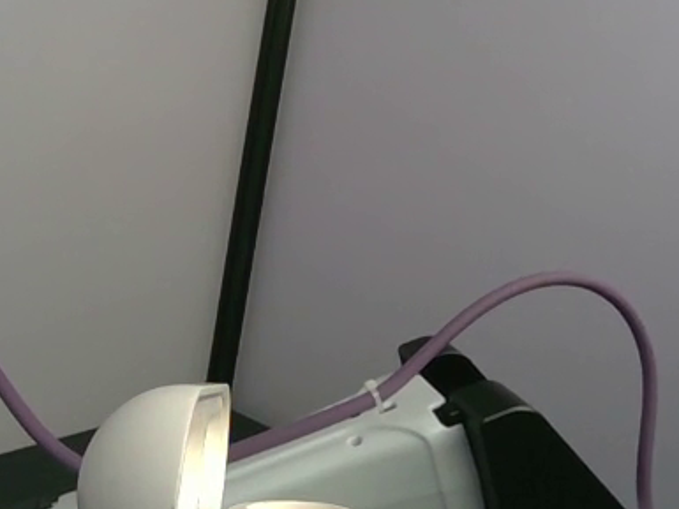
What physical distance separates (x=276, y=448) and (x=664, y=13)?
66.3 cm

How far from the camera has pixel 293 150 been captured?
104.3 centimetres

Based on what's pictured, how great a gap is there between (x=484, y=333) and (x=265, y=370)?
0.333 meters

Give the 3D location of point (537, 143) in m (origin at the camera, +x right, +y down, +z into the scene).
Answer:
(0.216, -0.123, 0.857)

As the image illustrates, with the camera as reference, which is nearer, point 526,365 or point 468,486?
point 468,486

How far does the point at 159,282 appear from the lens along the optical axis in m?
0.986

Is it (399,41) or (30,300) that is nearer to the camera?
(30,300)

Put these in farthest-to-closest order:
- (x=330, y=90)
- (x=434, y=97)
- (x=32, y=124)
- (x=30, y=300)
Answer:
(x=330, y=90)
(x=434, y=97)
(x=30, y=300)
(x=32, y=124)

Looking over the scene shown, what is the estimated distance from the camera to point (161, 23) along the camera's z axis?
0.878 meters

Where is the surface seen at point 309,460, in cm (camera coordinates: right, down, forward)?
(-1.2, 8.2, 30.9)

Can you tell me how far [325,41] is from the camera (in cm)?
100.1

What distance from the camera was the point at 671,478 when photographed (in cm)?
80.3

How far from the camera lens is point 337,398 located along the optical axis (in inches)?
40.01

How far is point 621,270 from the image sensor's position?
32.23 inches

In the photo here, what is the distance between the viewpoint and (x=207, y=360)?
3.633 ft

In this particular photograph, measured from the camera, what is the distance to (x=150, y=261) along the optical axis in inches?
37.94

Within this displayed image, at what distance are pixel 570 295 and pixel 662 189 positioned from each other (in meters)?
0.144

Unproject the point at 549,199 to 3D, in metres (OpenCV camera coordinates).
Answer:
(0.228, -0.061, 0.854)

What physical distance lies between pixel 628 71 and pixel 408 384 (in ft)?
1.914

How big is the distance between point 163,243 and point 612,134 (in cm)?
54.5

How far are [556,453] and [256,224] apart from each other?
0.807 meters

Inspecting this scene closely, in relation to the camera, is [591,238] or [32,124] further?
[591,238]

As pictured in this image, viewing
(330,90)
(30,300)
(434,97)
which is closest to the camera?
(30,300)
